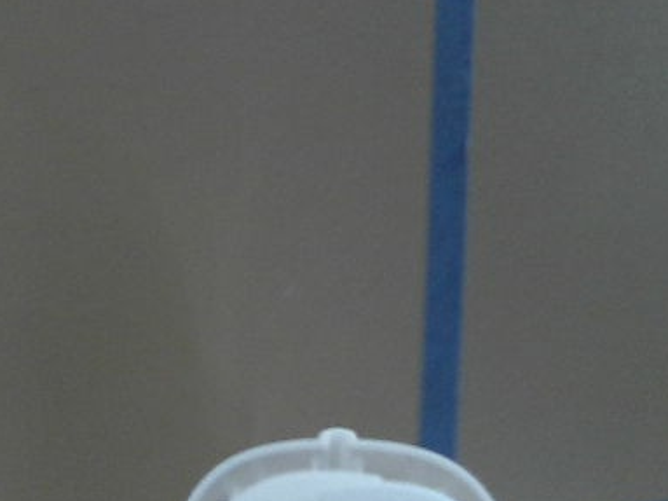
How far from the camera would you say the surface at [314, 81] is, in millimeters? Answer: The depth is 194 millimeters.
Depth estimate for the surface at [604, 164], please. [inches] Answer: 8.7 inches.
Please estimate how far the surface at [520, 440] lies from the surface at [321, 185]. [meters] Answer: Straight line: 0.087 meters.
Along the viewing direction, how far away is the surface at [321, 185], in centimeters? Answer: Looks like 19.6 centimeters.
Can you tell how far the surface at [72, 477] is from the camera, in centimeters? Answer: Close to 17.9 centimeters.
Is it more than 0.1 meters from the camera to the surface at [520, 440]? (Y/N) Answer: Y.
